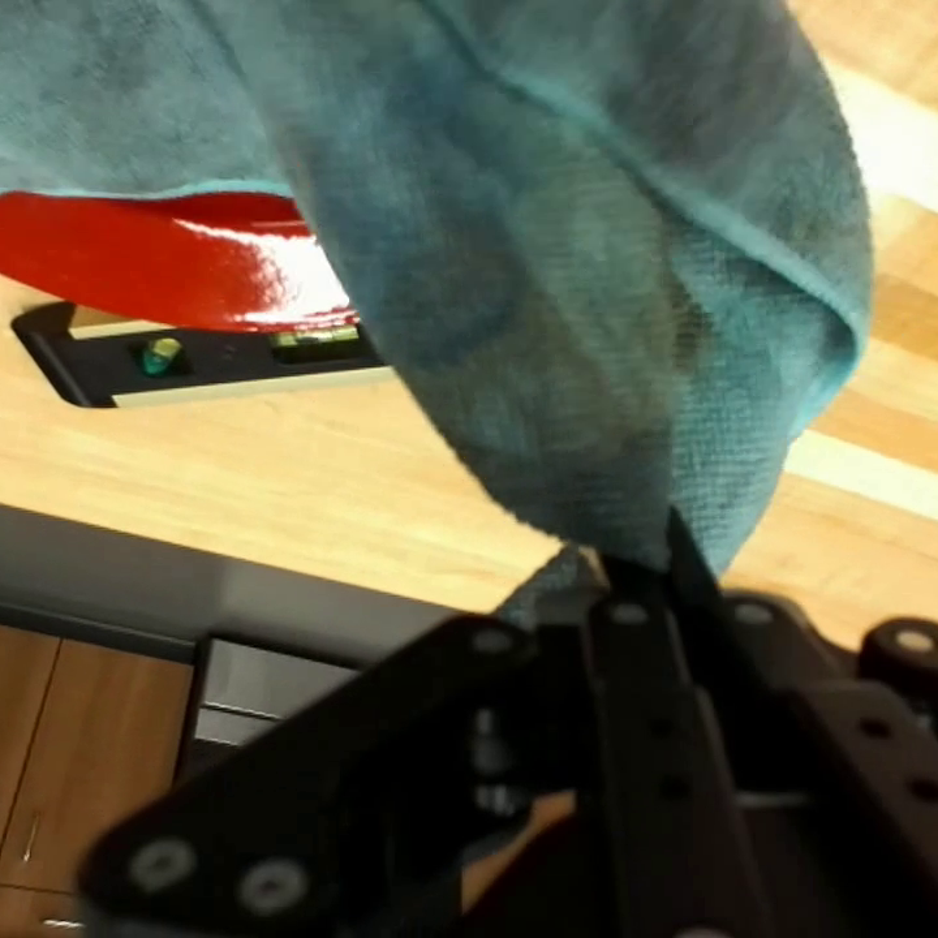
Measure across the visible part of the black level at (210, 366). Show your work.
Real size ≈ 12.0 cm
Endpoints: (28, 351), (366, 379)
Apparent size = √((366 − 28)² + (379 − 351)²) = 339 px
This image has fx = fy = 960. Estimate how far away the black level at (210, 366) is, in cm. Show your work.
Distance = focal length × real size / apparent size = 960 × 12.0 / 339 = 34.0 cm
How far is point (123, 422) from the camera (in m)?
0.394
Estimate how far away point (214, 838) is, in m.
0.086
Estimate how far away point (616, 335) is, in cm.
17.0
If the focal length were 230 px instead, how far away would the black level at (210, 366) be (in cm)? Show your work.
Distance = focal length × real size / apparent size = 230 × 12.0 / 339 = 8.1 cm
